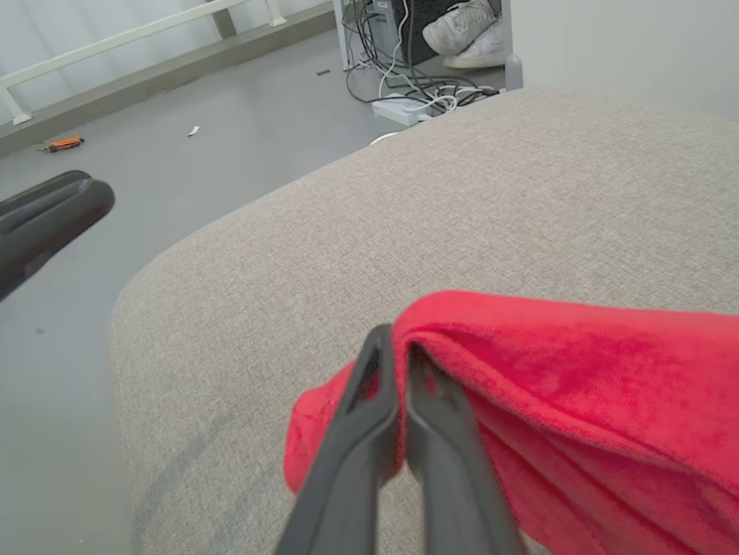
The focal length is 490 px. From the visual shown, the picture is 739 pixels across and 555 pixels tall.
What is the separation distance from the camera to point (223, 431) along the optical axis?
25.0 cm

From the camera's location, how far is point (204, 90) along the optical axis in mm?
2110

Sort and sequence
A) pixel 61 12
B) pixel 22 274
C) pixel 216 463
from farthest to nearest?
pixel 61 12
pixel 216 463
pixel 22 274

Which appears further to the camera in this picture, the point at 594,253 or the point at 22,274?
the point at 594,253

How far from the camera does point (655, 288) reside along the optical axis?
23.5 cm

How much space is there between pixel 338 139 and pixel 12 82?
161.9 cm

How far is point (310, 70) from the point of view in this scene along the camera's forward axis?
6.411ft

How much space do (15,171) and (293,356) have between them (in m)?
2.14

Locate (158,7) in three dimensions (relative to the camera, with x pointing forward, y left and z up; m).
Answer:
(2.182, 0.948, 1.212)

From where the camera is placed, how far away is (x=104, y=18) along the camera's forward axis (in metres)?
2.13

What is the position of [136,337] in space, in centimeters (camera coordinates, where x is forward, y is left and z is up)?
(33.3, 15.3, -4.0)

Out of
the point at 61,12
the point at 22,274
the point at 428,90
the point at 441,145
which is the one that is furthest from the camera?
the point at 61,12

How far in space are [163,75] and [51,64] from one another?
461mm

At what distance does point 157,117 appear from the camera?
1999 mm

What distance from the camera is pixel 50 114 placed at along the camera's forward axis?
210.8 centimetres

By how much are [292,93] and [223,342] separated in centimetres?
169.6

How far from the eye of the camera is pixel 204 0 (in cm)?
223.6

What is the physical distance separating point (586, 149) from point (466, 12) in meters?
1.28

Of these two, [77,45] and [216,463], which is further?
[77,45]

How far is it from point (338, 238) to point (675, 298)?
20.5cm

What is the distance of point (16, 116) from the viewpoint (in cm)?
211.3

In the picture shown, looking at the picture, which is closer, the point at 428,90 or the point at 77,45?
the point at 428,90

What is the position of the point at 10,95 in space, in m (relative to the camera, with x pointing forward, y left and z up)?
(2.095, 1.529, 0.773)
